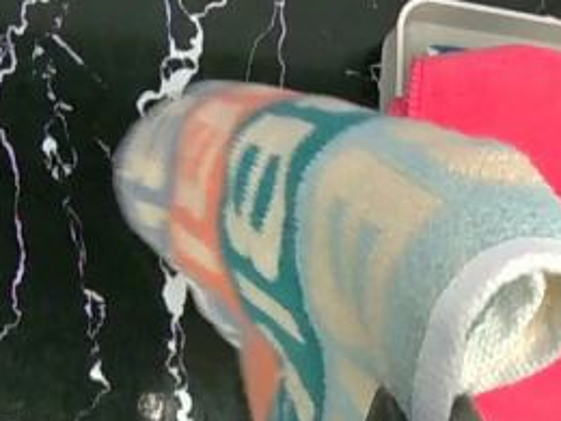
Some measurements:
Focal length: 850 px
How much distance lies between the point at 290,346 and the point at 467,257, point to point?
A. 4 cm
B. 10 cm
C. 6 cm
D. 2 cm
C.
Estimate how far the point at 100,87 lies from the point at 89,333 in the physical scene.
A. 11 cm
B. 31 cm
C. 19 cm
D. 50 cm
A.
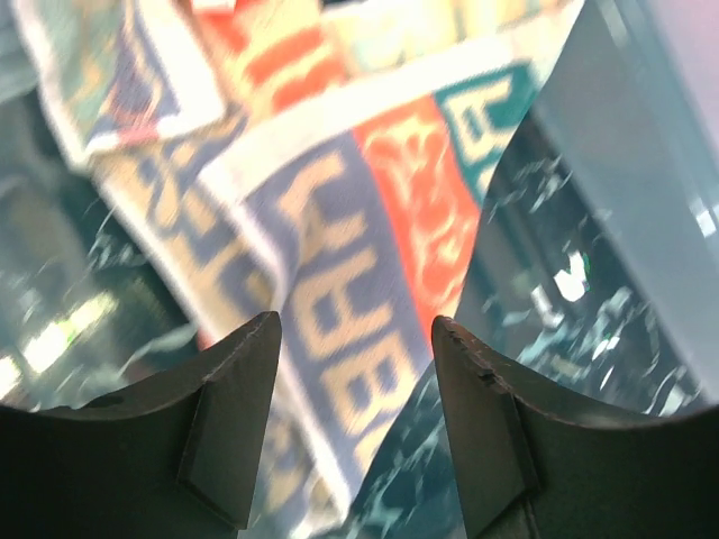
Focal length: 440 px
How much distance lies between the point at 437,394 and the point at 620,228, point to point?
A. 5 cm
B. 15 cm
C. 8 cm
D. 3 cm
B.
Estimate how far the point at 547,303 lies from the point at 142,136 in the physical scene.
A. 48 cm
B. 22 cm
B.
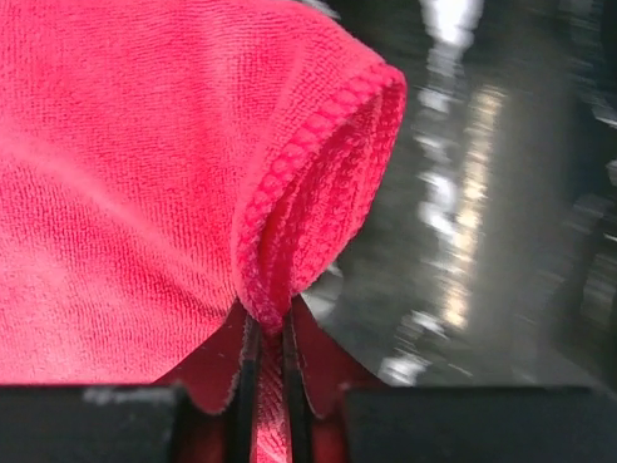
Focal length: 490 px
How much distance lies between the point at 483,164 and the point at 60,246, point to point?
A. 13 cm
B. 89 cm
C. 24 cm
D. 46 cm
A.
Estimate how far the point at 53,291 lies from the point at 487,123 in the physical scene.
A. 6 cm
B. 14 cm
B.
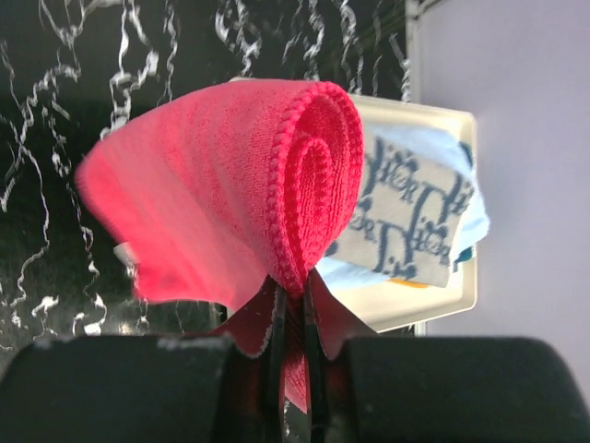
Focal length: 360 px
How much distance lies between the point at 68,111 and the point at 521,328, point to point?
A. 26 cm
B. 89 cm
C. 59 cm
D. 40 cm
C.
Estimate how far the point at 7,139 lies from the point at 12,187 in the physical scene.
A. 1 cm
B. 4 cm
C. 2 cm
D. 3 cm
B.
